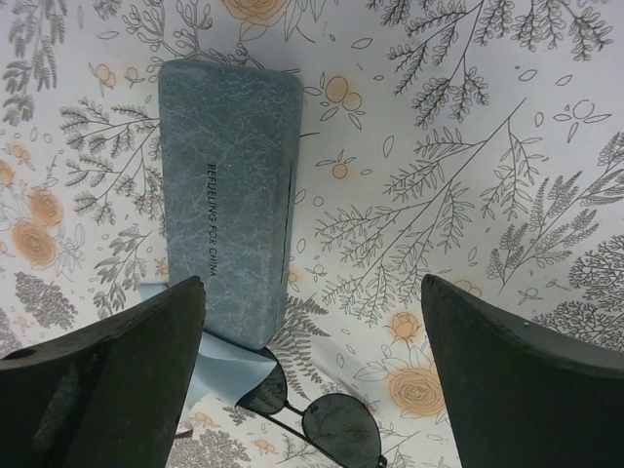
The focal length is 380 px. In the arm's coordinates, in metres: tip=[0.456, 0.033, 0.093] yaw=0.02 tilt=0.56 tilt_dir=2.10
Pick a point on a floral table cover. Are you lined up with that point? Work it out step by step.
Floral table cover: at (462, 140)
Where the gripper would land: (354, 220)
Error right in the picture ~ 0.054 m
Error up in the picture ~ 0.047 m
Picture right, in the arm's axes = (cos(yaw), sin(yaw)) = (cos(0.02), sin(0.02)) = (1.000, 0.020)
Picture up, in the arm's axes = (-sin(yaw), cos(yaw)) = (-0.020, 1.000)
Move = error right * picture right + error up * picture up = 0.054 * (1.000, 0.020) + 0.047 * (-0.020, 1.000) = (0.053, 0.048) m
Goal = tip + move = (0.456, 0.033) + (0.053, 0.048) = (0.509, 0.081) m
Distance to move = sqrt(0.053**2 + 0.048**2) = 0.072 m
Lined up (within 0.02 m)? 0.072 >= 0.02, so no
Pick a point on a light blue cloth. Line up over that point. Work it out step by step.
Light blue cloth: at (228, 370)
Where the gripper would land: (354, 220)
Error right in the picture ~ -0.069 m
Error up in the picture ~ -0.093 m
Picture right, in the arm's axes = (cos(yaw), sin(yaw)) = (cos(0.02), sin(0.02)) = (1.000, 0.020)
Picture up, in the arm's axes = (-sin(yaw), cos(yaw)) = (-0.020, 1.000)
Move = error right * picture right + error up * picture up = -0.069 * (1.000, 0.020) + (-0.093) * (-0.020, 1.000) = (-0.067, -0.094) m
Goal = tip + move = (0.456, 0.033) + (-0.067, -0.094) = (0.389, -0.061) m
Distance to move = sqrt((-0.067)**2 + (-0.094)**2) = 0.115 m
Lined up already (within 0.02 m)? 0.115 >= 0.02, so no
